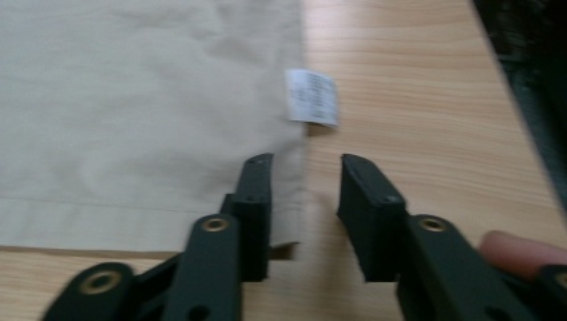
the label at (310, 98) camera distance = 14.1 centimetres.
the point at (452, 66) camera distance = 16.5 centimetres.
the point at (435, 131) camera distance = 14.2 centimetres.
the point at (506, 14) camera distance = 136.8 centimetres.
